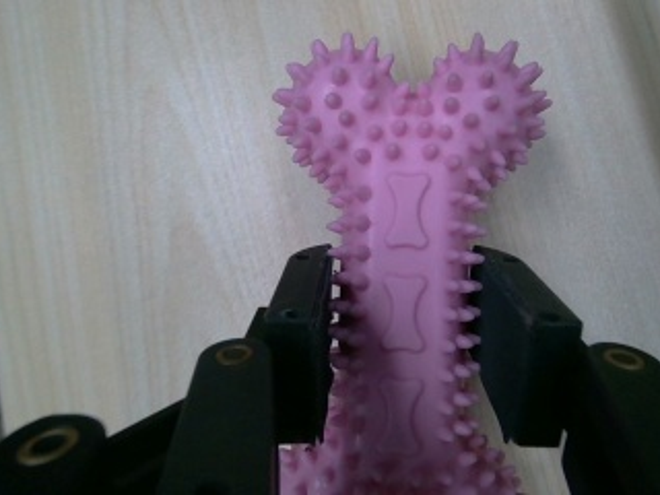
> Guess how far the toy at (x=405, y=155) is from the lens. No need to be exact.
The depth is 7 cm.
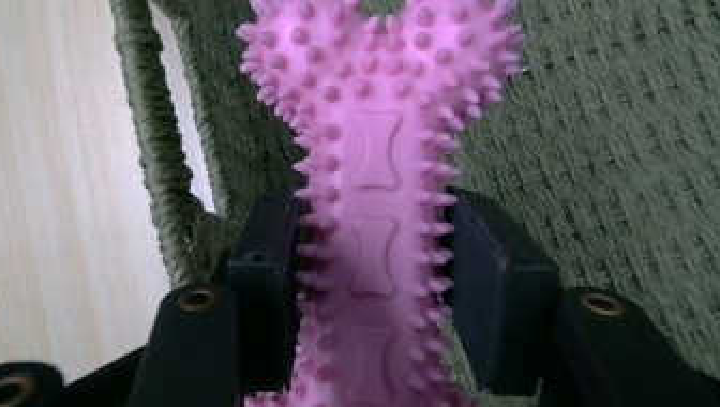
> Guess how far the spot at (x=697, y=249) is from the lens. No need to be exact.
The depth is 21 cm.
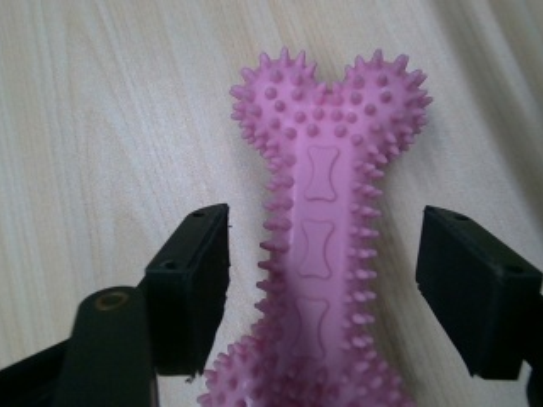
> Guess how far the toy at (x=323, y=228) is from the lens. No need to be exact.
The depth is 10 cm.
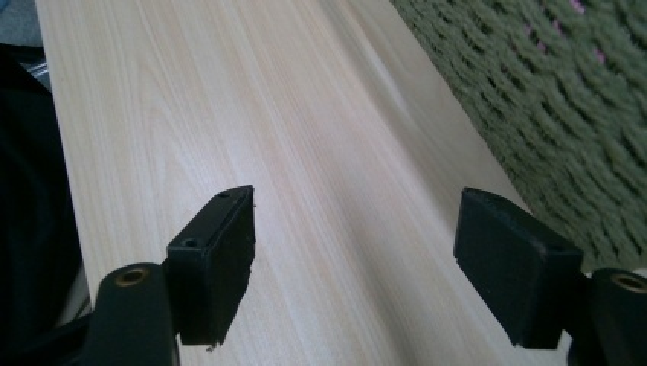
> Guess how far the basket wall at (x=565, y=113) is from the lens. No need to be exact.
The depth is 12 cm.
